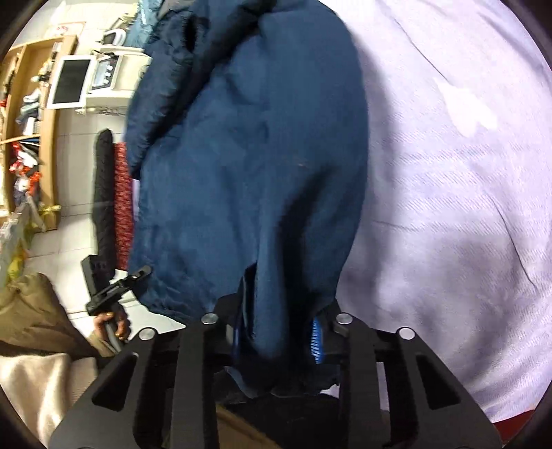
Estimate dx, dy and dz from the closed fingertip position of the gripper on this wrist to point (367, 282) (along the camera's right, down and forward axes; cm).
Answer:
(7.3, 0.8, 2.4)

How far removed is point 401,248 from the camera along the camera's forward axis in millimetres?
129

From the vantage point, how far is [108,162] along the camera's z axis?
55.6cm

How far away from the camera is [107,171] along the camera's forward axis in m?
0.558

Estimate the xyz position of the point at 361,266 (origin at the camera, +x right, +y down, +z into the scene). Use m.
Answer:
(0.069, 0.032, 0.156)

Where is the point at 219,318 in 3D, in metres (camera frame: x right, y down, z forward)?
(-0.023, 0.038, 0.080)

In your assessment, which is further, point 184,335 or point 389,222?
point 389,222

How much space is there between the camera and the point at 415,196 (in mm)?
117

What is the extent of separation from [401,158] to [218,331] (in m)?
0.148

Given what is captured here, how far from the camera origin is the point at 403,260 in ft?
0.425

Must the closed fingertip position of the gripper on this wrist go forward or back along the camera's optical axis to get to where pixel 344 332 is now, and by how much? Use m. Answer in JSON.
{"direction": "back", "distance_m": 0.057}

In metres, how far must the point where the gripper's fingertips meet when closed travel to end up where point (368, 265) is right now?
0.075

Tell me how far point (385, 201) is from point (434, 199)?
0.037m

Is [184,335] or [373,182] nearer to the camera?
[184,335]

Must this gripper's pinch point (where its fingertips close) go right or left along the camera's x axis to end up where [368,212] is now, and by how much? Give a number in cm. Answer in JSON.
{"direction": "right", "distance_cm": 6.9}

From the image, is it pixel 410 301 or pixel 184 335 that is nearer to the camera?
pixel 184 335

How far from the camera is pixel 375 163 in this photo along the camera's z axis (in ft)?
0.446

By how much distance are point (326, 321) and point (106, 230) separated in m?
0.789

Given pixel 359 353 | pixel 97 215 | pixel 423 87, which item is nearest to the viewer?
pixel 359 353

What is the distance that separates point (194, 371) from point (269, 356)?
0.045 metres

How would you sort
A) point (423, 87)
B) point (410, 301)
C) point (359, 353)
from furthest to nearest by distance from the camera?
point (410, 301) → point (423, 87) → point (359, 353)

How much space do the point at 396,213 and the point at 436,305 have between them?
7.5 cm

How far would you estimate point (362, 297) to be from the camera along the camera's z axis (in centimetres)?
15.7

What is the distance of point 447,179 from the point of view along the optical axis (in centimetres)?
9.8

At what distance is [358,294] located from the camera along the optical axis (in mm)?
160

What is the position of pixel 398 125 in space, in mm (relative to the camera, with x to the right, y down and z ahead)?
(85, -70, 116)

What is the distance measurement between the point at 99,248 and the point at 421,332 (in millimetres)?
872
